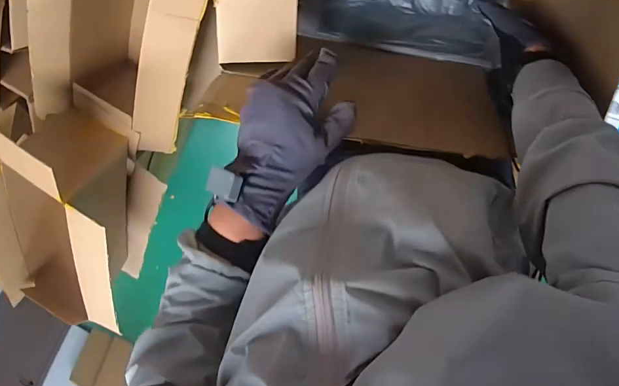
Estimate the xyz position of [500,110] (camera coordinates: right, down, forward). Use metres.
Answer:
(0.246, -0.105, 0.473)

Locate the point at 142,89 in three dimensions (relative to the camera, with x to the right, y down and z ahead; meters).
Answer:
(-0.398, -0.225, 0.865)

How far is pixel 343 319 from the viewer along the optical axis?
26.0 centimetres

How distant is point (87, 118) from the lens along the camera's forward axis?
38.15 inches

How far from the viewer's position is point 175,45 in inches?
31.02

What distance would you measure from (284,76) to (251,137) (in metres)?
0.086

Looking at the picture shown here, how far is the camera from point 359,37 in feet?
2.195

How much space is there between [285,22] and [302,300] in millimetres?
408

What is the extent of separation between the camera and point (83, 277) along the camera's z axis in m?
0.926

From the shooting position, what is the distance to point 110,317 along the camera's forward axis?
0.968 meters

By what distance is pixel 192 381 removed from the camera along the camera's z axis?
0.316 m

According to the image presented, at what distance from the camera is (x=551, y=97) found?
348 millimetres

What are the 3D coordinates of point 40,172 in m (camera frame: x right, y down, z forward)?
(-0.543, -0.020, 0.672)

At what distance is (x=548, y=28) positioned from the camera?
0.462m
